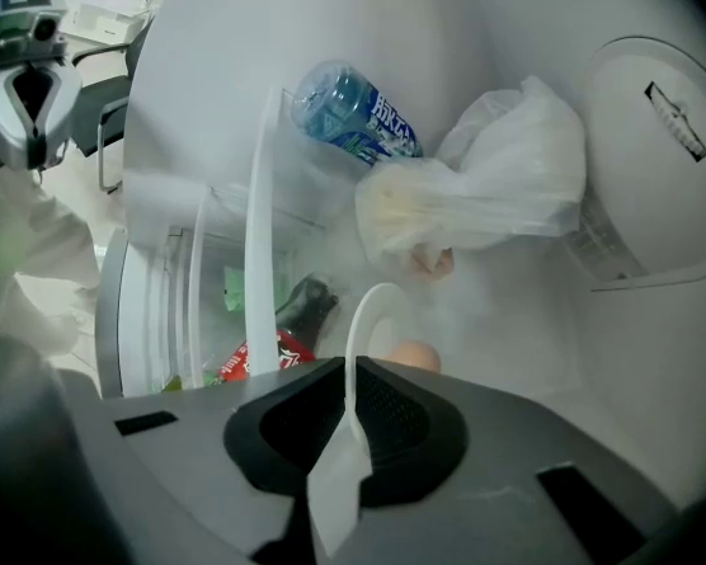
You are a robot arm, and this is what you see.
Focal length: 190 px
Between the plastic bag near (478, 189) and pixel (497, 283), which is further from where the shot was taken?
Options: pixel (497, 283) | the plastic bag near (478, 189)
pixel (497, 283)
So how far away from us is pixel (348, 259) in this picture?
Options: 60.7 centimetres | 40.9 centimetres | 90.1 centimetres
40.9 centimetres
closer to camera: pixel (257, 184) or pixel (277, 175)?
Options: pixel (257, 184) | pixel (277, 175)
pixel (257, 184)
